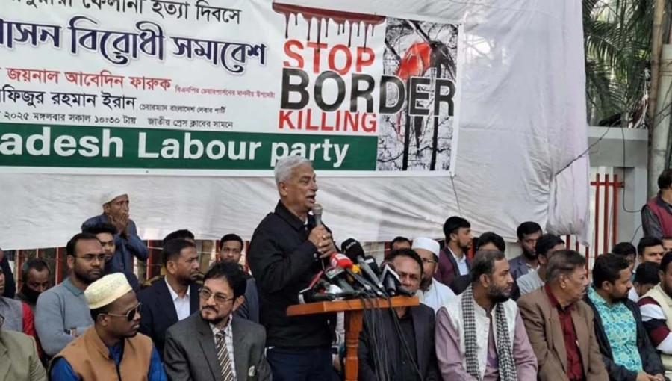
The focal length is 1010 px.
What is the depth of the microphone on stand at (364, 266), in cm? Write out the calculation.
Endpoints: (342, 241), (383, 288)
Real size ≈ 30.5 cm
Size in pixels = √((383 − 342)² + (288 − 241)²) = 62 px
Depth = focal length × real size / size in pixels = 1010 × 30.5 / 62 = 496.9 cm
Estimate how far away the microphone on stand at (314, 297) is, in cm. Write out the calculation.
Endpoints: (298, 298), (335, 294)
Real size ≈ 17.7 cm
Size in pixels = √((335 − 298)² + (298 − 294)²) = 37 px
Depth = focal length × real size / size in pixels = 1010 × 17.7 / 37 = 483.2 cm
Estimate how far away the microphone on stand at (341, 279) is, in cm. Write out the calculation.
Endpoints: (326, 269), (354, 290)
Real size ≈ 16.5 cm
Size in pixels = √((354 − 326)² + (290 − 269)²) = 35 px
Depth = focal length × real size / size in pixels = 1010 × 16.5 / 35 = 476.1 cm
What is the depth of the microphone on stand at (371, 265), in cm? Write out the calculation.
Endpoints: (366, 256), (380, 274)
Real size ≈ 11.1 cm
Size in pixels = √((380 − 366)² + (274 − 256)²) = 23 px
Depth = focal length × real size / size in pixels = 1010 × 11.1 / 23 = 487.4 cm
